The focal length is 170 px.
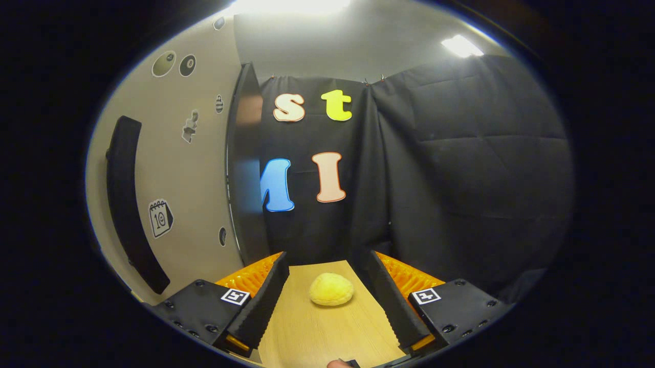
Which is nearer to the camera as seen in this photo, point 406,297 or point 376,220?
point 406,297

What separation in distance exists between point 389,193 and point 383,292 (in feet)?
2.655

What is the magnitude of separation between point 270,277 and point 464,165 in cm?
100.0

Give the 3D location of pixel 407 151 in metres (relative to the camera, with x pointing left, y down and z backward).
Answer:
(-0.456, -0.245, -0.859)

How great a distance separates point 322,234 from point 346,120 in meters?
0.683

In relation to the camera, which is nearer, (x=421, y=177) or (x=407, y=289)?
(x=407, y=289)

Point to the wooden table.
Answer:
(317, 327)

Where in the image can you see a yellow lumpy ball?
(331, 290)

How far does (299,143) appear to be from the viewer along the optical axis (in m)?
0.766

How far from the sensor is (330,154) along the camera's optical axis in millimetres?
794

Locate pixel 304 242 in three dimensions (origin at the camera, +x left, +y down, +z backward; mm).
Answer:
(120, 301, -763)

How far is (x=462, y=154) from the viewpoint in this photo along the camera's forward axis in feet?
2.204

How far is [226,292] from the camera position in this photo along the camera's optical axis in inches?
2.36

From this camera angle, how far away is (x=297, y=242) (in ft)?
2.485

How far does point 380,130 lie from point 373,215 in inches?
21.36

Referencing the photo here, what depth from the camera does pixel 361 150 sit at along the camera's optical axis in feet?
2.684

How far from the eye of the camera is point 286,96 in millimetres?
748

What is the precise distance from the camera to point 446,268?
0.688m
